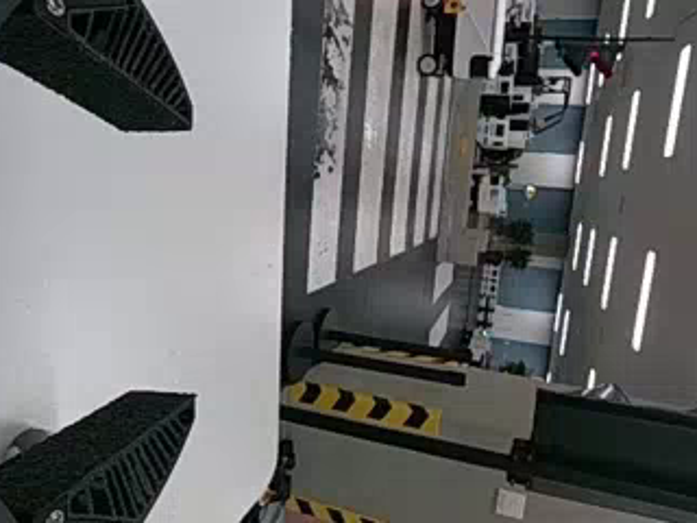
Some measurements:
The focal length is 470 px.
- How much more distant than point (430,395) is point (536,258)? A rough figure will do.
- 11.3 m
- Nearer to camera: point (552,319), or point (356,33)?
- Point (356,33)
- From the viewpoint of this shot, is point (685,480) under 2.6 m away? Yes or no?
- Yes
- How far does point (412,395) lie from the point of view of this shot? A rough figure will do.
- 2.5 m
